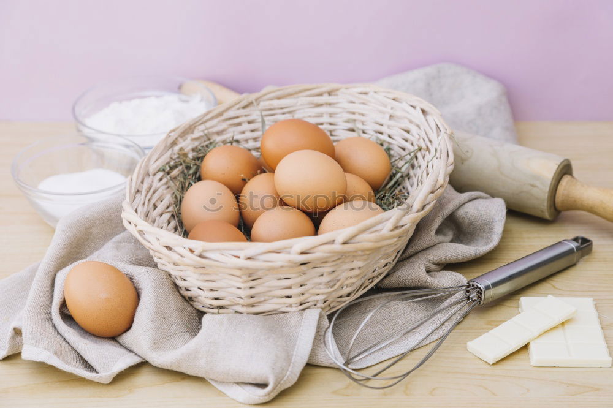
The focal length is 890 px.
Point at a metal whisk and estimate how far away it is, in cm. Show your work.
Location: (445, 310)
Endpoints: (333, 359), (590, 240)
Size in the image = sqrt((590 - 333)^2 + (359 - 240)^2) = 283 px
Actual size: about 20.0 cm
Depth = focal length * actual size / size in the image = 890 * 20.0 / 283 = 62.9 cm
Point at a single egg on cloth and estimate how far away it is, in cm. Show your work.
Location: (100, 298)
Endpoints: (73, 266), (127, 330)
Size in the image = sqrt((127 - 73)^2 + (330 - 266)^2) = 84 px
Actual size: about 5.5 cm
Depth = focal length * actual size / size in the image = 890 * 5.5 / 84 = 58.3 cm
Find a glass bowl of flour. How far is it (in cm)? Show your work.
Location: (141, 107)
Endpoints: (73, 116), (214, 98)
Size in the image = sqrt((214 - 73)^2 + (116 - 98)^2) = 142 px
Actual size: about 13.6 cm
Depth = focal length * actual size / size in the image = 890 * 13.6 / 142 = 85.2 cm
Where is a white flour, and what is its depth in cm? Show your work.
Location: (147, 116)
Endpoints: (87, 125), (211, 106)
Size in the image = sqrt((211 - 87)^2 + (125 - 106)^2) = 125 px
Actual size: about 11.7 cm
Depth = focal length * actual size / size in the image = 890 * 11.7 / 125 = 83.3 cm
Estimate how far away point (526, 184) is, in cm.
72.3
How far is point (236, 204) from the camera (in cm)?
66.3
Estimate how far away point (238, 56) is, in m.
0.900
